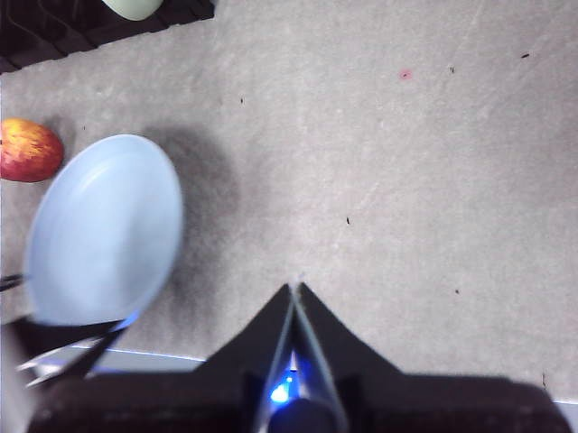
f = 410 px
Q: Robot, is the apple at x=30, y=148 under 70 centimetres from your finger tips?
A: Yep
